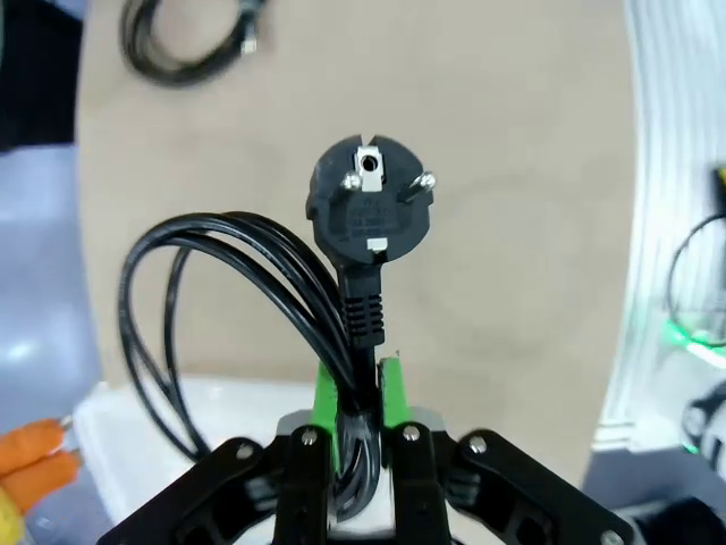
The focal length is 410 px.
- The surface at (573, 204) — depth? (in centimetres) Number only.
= 34.2
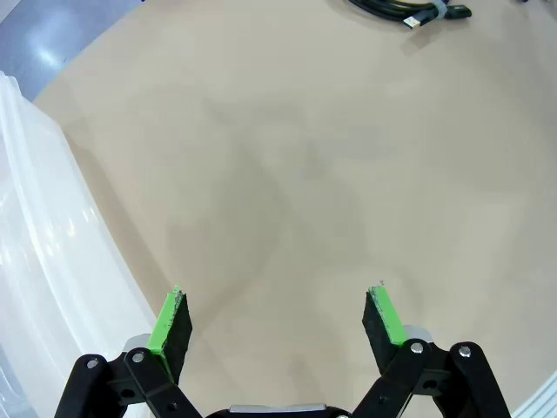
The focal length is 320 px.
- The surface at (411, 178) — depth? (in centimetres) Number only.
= 23.8
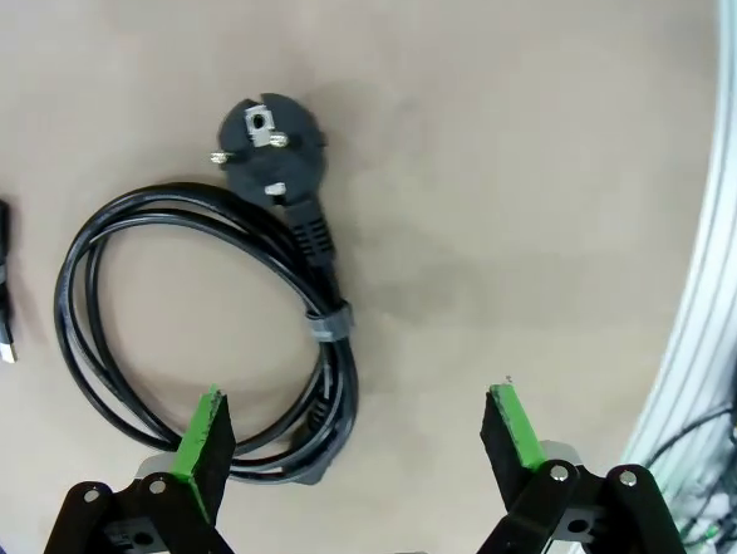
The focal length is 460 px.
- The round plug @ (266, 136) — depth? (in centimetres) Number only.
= 14.0
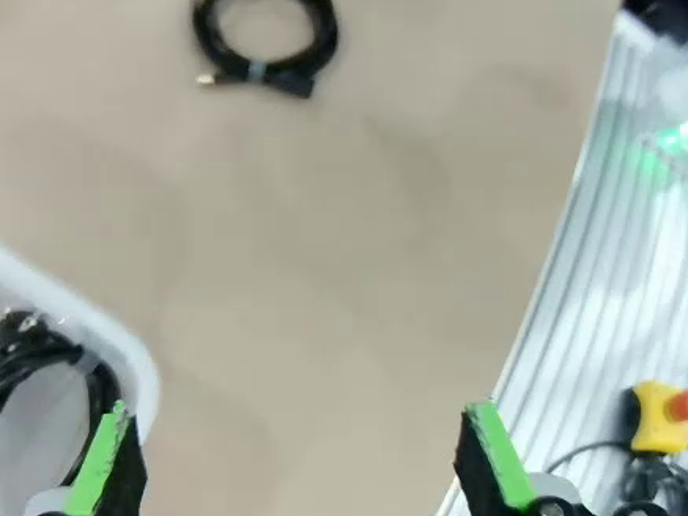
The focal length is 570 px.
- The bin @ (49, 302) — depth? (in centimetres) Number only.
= 27.7
